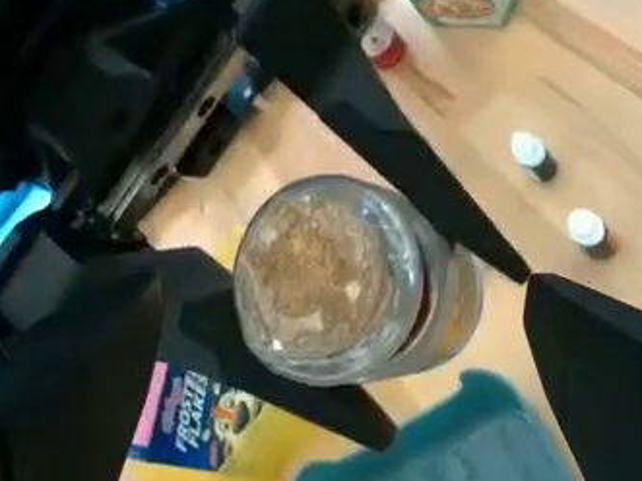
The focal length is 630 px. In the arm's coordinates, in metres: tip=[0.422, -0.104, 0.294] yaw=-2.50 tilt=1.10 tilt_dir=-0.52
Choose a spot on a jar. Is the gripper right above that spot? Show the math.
Jar: at (334, 289)
Spot straight below the gripper: (355, 306)
Error right in the picture ≈ -0.003 m
Error up in the picture ≈ 0.004 m
Picture right, in the arm's axes = (cos(yaw), sin(yaw)) = (cos(-2.50), sin(-2.50)) = (-0.801, -0.598)
Picture up, in the arm's axes = (-sin(yaw), cos(yaw)) = (0.598, -0.801)
Move = error right × picture right + error up × picture up = -0.003 × (-0.801, -0.598) + 0.004 × (0.598, -0.801) = (0.005, -0.001) m
New position = tip + move = (0.422, -0.104) + (0.005, -0.001) = (0.427, -0.105) m
Distance to move = √(0.005² + (-0.001)²) = 0.005 m
Lined up (within 0.02 m)? 0.005 < 0.02, so yes
